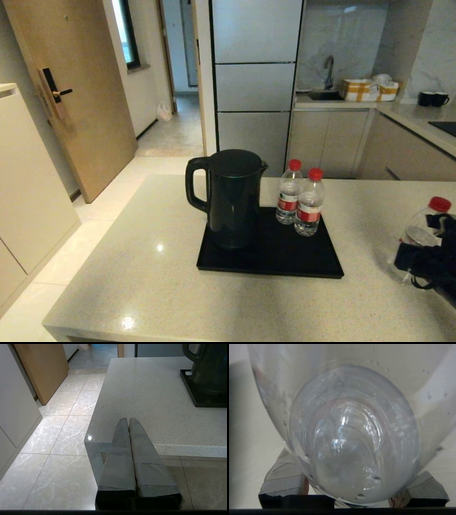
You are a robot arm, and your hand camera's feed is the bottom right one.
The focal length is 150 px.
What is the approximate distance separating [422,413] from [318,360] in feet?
0.554

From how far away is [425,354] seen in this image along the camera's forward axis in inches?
9.59

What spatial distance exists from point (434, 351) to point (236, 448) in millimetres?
335

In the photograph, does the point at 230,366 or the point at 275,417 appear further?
the point at 230,366

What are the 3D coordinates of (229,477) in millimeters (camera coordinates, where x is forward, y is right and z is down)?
(186, -148, 63)

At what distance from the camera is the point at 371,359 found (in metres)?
0.237

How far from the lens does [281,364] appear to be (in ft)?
0.762

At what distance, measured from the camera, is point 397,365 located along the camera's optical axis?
0.235 m

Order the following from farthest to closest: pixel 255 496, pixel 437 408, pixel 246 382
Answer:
pixel 246 382
pixel 437 408
pixel 255 496

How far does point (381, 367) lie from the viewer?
9.18 inches

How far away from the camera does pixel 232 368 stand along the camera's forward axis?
26.6 centimetres

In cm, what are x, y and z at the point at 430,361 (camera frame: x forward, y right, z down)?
(24.0, 13.3, -10.3)

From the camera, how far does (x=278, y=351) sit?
0.239 m

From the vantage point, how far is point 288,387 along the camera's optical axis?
0.220 metres

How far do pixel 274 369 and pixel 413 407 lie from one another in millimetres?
211

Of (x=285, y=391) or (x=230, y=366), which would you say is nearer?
(x=285, y=391)

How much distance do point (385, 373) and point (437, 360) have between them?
0.273 feet

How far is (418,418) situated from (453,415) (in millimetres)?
49

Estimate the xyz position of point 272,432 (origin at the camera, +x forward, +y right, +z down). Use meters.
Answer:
(0.211, -0.101, 0.004)

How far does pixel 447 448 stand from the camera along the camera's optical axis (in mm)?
195

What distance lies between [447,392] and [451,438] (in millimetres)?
66

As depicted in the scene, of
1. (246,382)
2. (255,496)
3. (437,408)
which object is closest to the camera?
(255,496)

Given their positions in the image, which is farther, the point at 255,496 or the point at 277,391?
the point at 277,391
